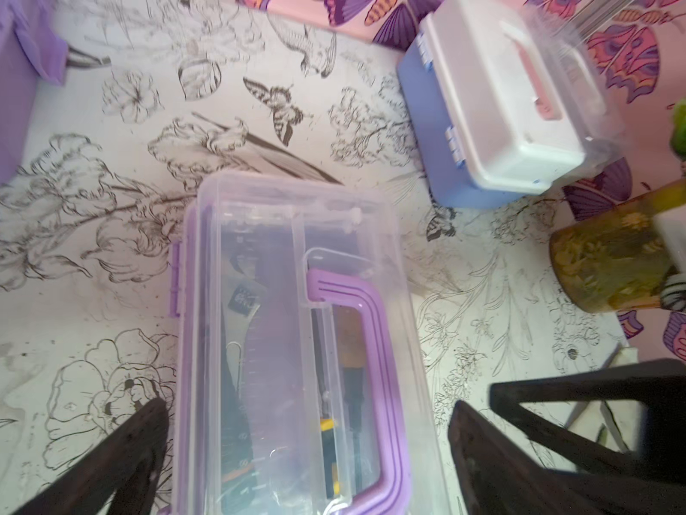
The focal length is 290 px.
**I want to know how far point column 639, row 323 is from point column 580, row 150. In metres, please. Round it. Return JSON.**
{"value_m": 0.38}

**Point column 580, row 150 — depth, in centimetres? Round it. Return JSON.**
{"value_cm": 40}

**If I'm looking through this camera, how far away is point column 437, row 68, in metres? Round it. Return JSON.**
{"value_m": 0.41}

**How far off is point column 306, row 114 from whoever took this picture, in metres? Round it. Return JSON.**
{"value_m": 0.37}

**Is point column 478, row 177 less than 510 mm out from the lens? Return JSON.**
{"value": true}

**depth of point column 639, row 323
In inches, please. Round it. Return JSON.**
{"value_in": 23}

